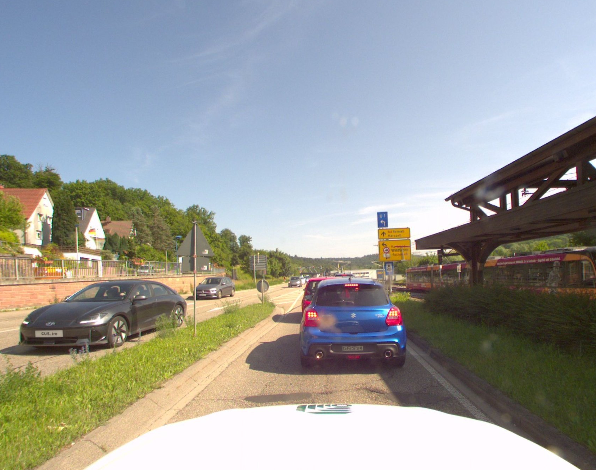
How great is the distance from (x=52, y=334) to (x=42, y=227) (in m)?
59.1

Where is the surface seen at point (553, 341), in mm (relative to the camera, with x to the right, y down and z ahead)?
(4307, 1773, 5309)

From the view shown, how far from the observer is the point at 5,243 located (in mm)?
25794

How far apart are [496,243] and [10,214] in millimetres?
34179

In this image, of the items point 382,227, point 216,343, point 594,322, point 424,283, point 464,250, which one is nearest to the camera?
point 594,322

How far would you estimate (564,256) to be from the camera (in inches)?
733

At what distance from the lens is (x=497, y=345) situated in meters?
5.40

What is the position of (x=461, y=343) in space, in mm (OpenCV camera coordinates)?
(3029, 1986, 5936)

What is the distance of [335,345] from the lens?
193 inches

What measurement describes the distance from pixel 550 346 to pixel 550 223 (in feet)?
12.4

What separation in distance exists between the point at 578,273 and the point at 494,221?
14.0m

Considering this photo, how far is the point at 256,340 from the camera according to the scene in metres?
8.01

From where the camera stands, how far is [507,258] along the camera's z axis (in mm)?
24313

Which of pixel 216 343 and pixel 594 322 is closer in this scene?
pixel 594 322

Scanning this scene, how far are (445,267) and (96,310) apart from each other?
115 feet

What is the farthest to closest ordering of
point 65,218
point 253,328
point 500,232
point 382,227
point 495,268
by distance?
point 65,218
point 495,268
point 382,227
point 500,232
point 253,328

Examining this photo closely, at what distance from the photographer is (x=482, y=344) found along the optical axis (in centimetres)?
550

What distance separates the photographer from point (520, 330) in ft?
21.1

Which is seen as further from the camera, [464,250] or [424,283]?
[424,283]

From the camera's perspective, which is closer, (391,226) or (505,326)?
(505,326)

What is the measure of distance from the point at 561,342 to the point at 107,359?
25.2ft

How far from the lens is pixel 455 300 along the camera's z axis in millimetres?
9396

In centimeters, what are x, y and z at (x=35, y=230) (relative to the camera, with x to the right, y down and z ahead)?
(-3882, -39, 5391)
